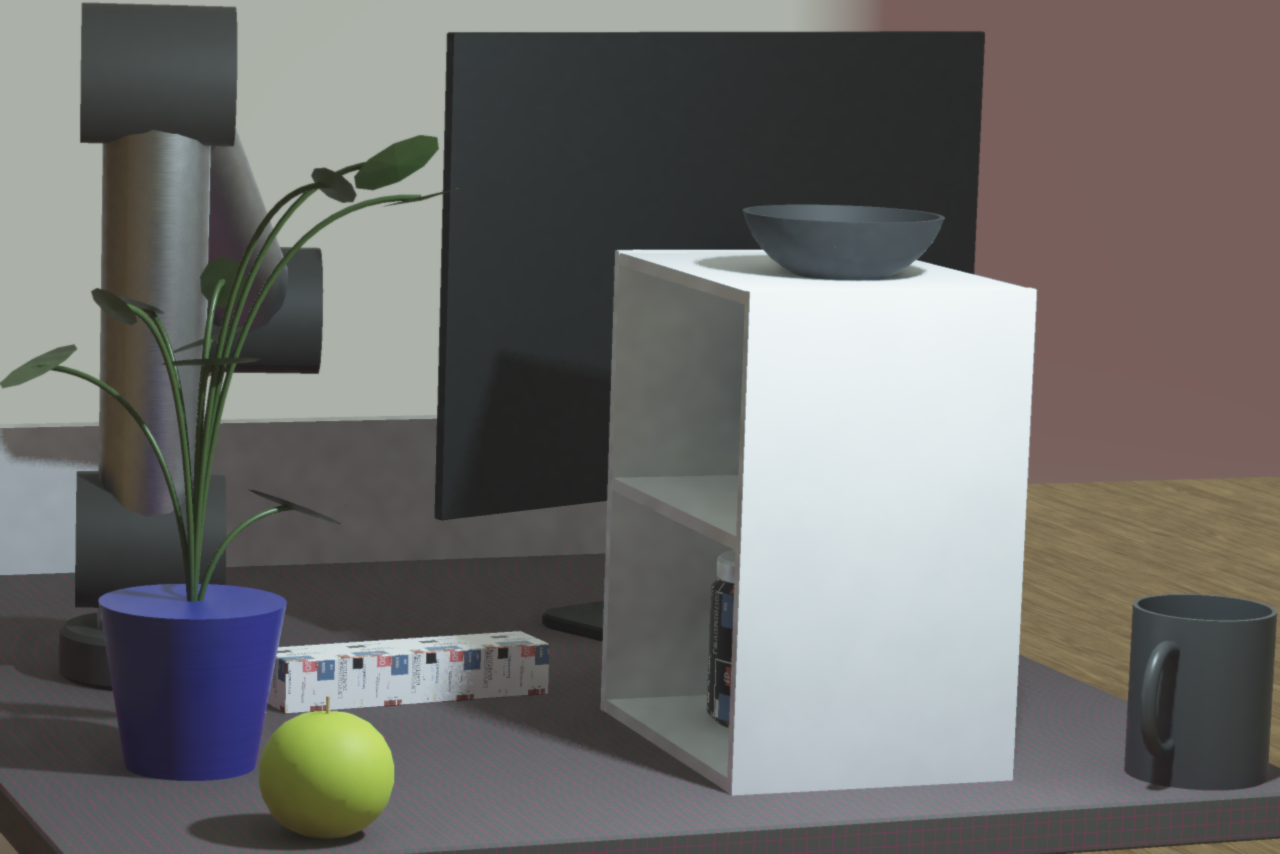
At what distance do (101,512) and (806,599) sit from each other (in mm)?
520

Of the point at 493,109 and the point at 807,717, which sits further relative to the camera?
the point at 493,109

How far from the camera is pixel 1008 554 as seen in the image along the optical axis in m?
2.33

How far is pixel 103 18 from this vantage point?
7.969ft

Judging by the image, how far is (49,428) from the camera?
2.92 metres

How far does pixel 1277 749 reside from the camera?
5293 mm

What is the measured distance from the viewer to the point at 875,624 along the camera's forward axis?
2304 millimetres

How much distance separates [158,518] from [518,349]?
0.951 ft

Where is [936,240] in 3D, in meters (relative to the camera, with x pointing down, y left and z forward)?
(-0.145, -0.231, 2.924)

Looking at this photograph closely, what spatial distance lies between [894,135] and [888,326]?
2.040 feet

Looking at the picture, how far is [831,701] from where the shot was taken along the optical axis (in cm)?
230.1

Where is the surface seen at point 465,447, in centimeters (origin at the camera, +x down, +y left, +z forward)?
(1.4, 12.2, 261.5)

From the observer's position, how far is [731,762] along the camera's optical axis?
2287mm

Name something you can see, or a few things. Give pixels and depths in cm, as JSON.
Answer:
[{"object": "bowl", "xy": [842, 241], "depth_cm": 229.7}, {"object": "box", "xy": [409, 671], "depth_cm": 250.6}]

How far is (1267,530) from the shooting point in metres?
7.16

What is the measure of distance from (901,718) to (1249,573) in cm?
447.0

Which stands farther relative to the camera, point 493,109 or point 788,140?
point 788,140

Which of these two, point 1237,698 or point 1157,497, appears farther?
point 1157,497
